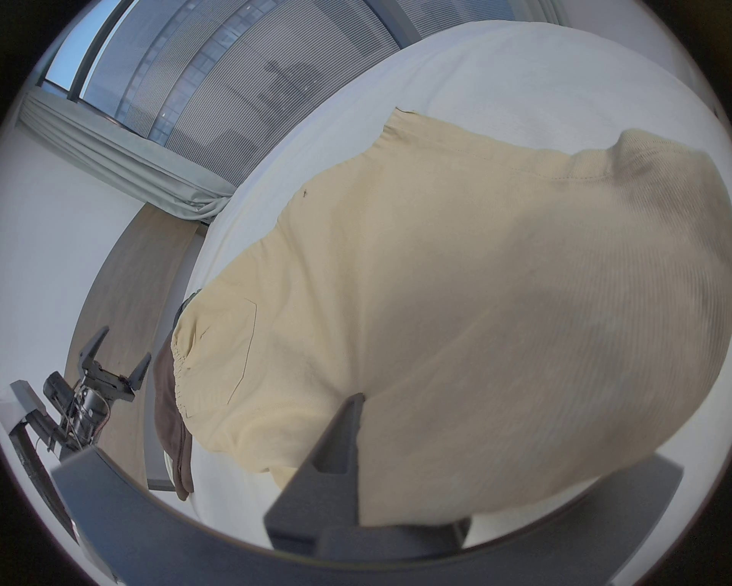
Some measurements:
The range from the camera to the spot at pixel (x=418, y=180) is 149mm.
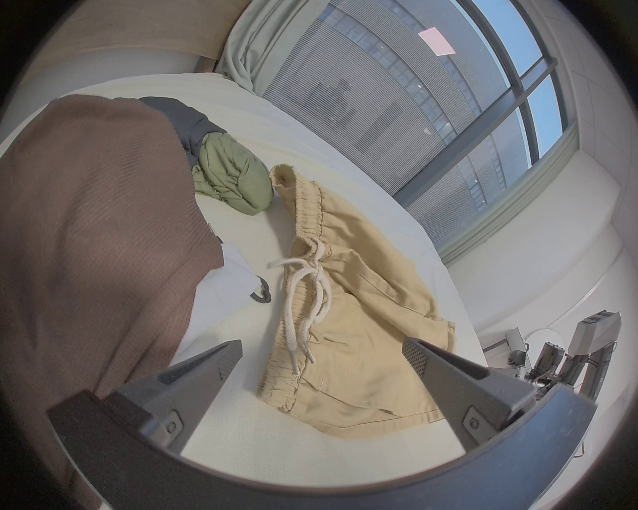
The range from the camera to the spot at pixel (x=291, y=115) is 910mm.
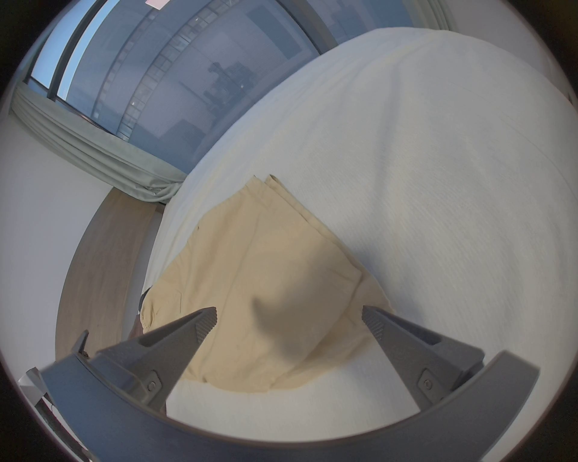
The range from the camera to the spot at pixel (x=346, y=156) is 157mm.
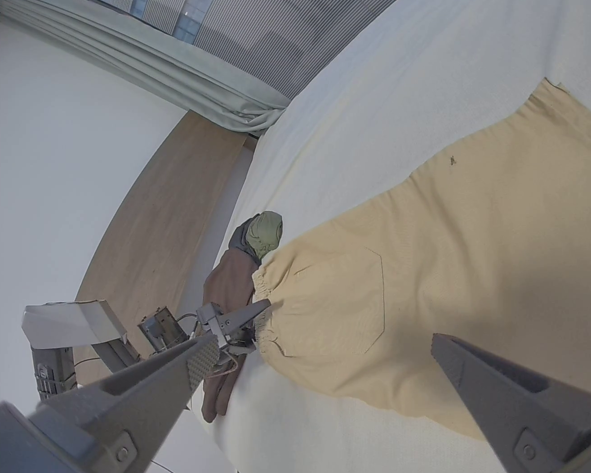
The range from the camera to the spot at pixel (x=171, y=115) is 1182mm.
